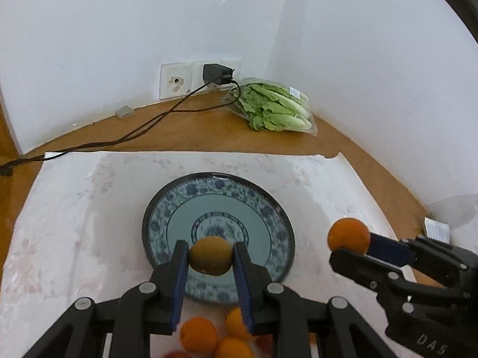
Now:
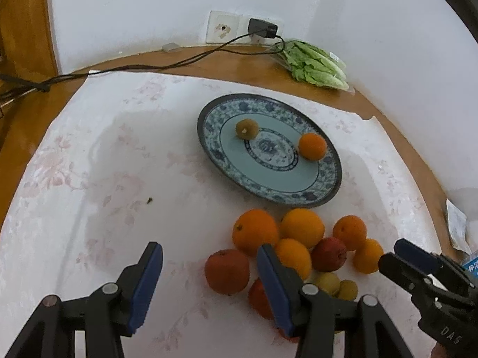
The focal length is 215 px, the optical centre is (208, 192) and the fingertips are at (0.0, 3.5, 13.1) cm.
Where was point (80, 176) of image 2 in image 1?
[49, 284]
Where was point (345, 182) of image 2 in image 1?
[301, 253]
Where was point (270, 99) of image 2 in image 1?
[220, 174]
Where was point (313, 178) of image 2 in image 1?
[264, 260]
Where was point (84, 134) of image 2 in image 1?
[46, 237]
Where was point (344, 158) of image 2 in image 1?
[303, 219]
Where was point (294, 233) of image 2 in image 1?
[237, 329]
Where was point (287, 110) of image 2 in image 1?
[238, 183]
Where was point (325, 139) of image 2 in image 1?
[278, 210]
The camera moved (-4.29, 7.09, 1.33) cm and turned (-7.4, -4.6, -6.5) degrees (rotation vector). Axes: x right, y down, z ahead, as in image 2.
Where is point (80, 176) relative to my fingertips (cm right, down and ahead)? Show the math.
Match in image 1: (49, 284)
Lens distortion: too large to triangulate
Depth by eye ≈ 17.6 cm
Right of the camera ≈ -12.0 cm
Down from the camera ≈ -1.5 cm
From the fingertips = (right, down, depth) - fingertips = (-12.0, -1.5, 17.6) - (0.0, 3.5, 13.1) = (-12.0, -5.0, 4.5) cm
Between the fingers? no
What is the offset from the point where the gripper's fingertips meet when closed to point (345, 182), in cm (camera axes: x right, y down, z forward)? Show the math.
Match in image 1: (301, 253)
Lens distortion: too large to triangulate
Depth by eye ≈ 23.7 cm
Right of the camera ≈ 17.7 cm
Down from the camera ≈ -1.3 cm
From the fingertips = (right, down, depth) - fingertips = (17.7, -1.3, 23.7) - (0.0, 3.5, 13.1) = (17.7, -4.8, 10.6) cm
Between the fingers? no
